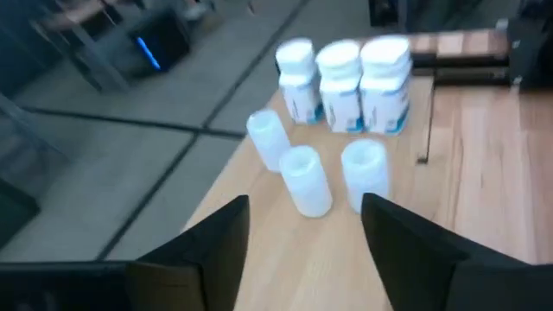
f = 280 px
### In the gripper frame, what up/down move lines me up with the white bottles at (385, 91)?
27 millimetres up

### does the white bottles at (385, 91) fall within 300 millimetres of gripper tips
yes

